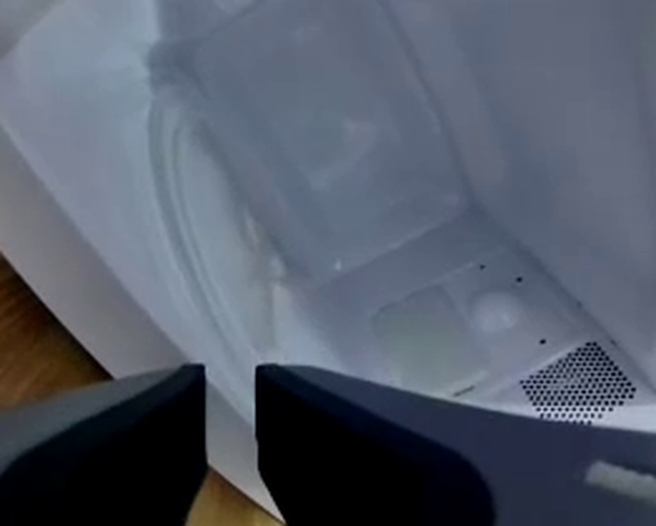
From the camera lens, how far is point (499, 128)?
260mm

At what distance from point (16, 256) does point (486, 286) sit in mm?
306

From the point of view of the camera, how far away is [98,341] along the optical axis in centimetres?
10.2

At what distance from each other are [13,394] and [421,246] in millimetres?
345

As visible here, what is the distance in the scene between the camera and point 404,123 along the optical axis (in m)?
0.333

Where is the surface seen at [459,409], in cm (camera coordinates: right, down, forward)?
(2.8, 3.1, 8.0)

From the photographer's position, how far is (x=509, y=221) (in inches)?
12.49

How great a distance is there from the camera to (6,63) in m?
0.057

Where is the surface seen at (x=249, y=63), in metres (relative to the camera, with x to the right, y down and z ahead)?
(-0.061, -0.167, 0.283)

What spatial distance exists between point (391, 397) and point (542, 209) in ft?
0.750

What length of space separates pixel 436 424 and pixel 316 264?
1.064ft

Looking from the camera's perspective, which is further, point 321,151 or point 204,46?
point 321,151

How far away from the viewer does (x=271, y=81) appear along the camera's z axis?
0.295 m

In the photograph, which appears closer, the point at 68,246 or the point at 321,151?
the point at 68,246

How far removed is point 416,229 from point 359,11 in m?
0.214

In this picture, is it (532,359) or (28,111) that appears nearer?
(28,111)

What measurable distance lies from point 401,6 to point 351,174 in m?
0.154

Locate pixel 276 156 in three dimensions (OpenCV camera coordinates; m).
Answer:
(-0.045, -0.097, 0.333)

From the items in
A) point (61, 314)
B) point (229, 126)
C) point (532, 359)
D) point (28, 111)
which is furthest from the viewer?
point (229, 126)

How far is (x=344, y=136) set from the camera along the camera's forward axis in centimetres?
33.3

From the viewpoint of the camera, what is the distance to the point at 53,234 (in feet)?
0.267

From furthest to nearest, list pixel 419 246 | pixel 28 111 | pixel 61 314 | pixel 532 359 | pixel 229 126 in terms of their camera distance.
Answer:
pixel 419 246 → pixel 229 126 → pixel 532 359 → pixel 61 314 → pixel 28 111

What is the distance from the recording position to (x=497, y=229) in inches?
13.36
